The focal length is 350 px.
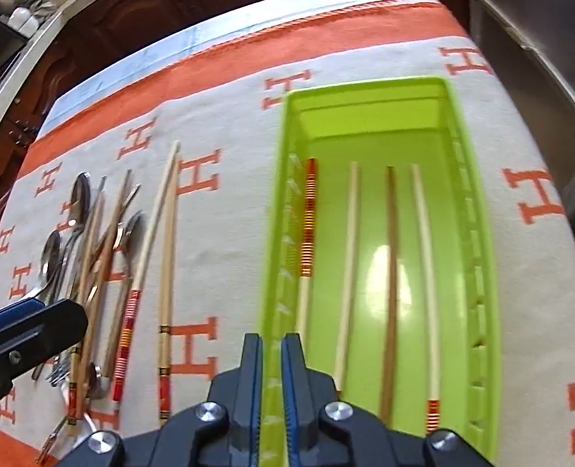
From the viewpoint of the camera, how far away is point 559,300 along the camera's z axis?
0.159 metres

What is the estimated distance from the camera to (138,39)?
816mm

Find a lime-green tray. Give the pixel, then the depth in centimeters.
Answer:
[370, 130], 24.9 centimeters

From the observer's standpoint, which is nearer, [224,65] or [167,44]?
[224,65]

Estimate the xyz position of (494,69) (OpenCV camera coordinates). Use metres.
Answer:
(0.585, -0.469, 0.764)

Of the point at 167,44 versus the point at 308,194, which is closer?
the point at 308,194

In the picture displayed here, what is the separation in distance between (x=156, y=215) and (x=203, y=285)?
0.281 ft

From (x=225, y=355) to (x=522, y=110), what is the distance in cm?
89.2

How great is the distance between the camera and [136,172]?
324mm

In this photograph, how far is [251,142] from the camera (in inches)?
11.37

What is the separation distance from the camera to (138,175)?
0.321 m

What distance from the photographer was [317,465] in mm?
64

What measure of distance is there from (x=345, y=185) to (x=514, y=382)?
0.554 feet

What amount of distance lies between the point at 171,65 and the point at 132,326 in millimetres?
339

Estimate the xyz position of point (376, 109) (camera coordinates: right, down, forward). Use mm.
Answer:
(64, -90, 233)

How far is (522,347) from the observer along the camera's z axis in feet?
0.515

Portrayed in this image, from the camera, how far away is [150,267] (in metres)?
0.264

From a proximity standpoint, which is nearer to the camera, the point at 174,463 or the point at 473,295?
the point at 174,463
